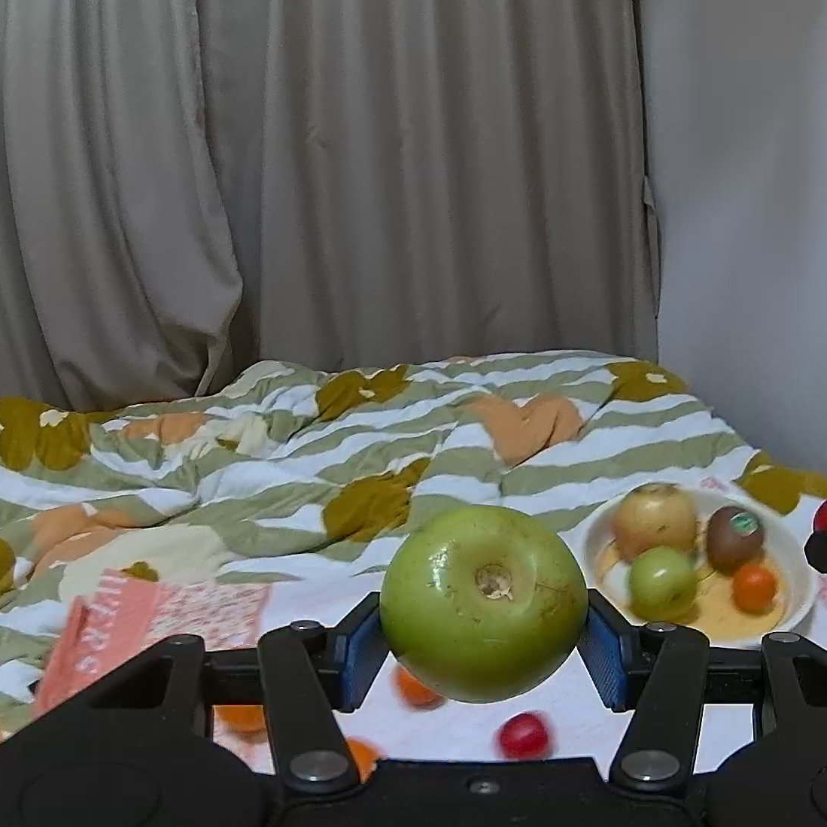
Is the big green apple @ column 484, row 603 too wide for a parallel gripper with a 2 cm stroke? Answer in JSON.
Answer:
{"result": true}
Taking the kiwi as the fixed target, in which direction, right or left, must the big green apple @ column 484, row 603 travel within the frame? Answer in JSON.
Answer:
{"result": "right"}
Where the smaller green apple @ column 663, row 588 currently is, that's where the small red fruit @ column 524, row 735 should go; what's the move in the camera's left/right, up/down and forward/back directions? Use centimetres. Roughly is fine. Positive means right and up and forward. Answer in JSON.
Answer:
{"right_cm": 10, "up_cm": 7, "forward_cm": 7}
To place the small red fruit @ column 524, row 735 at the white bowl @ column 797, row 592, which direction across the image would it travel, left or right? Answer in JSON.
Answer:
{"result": "right"}
